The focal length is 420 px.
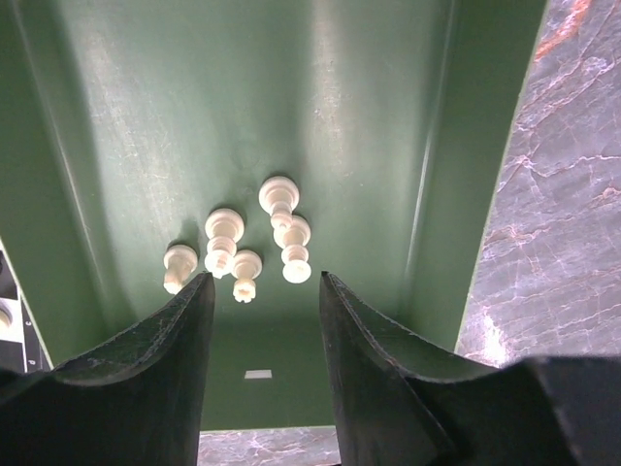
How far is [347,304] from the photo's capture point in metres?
0.110

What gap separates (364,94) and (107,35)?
0.111 metres

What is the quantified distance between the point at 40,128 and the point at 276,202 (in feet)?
0.355

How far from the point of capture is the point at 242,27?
6.60 inches

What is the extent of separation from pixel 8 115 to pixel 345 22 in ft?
0.449

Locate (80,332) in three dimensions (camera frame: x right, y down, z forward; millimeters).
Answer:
(-116, 50, 200)

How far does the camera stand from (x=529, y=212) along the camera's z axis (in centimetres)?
23.2

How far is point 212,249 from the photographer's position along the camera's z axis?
184 mm

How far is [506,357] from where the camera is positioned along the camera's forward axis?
0.291 m

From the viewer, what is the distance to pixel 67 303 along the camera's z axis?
0.187 m

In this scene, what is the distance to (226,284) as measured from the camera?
0.233 meters

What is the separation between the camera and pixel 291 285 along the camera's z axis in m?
0.239

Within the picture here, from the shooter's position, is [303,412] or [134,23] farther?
[303,412]

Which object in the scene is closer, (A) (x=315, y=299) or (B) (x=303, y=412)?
(B) (x=303, y=412)

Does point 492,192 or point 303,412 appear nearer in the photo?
point 492,192

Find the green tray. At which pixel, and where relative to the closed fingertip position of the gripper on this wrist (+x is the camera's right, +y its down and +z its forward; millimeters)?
(153,117), offset (-54, -69, 33)

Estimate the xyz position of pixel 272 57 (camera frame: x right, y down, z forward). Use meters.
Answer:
(-0.016, -0.074, 0.175)

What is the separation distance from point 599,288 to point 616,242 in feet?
0.110
